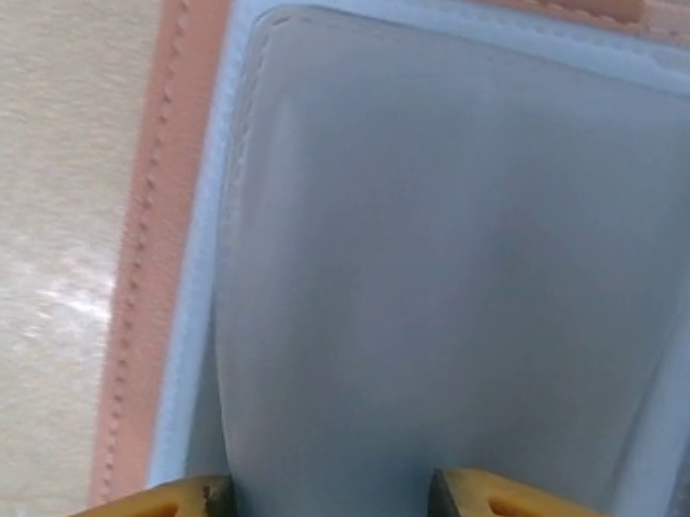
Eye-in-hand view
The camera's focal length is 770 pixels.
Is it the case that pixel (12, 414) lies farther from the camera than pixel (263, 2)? yes
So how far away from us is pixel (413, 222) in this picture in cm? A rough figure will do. 9 centimetres
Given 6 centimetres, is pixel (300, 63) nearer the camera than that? no
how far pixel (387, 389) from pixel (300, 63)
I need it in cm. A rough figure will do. 4 centimetres
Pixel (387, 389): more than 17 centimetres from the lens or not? no
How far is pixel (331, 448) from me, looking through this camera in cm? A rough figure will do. 10 centimetres
